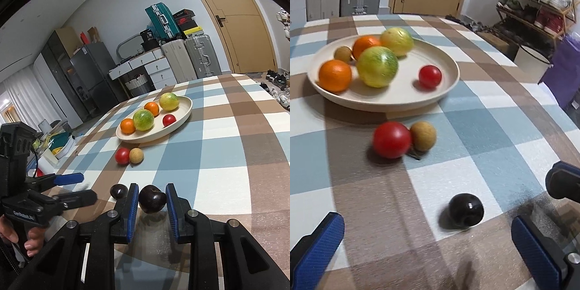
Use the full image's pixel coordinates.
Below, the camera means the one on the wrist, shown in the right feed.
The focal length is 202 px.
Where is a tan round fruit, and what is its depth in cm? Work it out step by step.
Position in the image: (422, 135)
Opposite edges: (422, 121), (425, 152)
Size in pixels = √((425 − 422)² + (152 − 121)²) = 31 px
Real size ≈ 2.7 cm
Depth = focal length × real size ÷ size in pixels = 202 × 2.7 ÷ 31 = 17.6 cm
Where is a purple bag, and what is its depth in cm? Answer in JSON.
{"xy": [572, 72], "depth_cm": 98.5}
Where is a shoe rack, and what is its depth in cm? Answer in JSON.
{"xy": [541, 14], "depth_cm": 102.6}
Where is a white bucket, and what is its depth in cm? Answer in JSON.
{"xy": [532, 58], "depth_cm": 102.4}
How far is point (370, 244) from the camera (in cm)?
12.8
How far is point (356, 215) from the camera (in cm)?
13.8
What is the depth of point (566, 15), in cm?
92.2
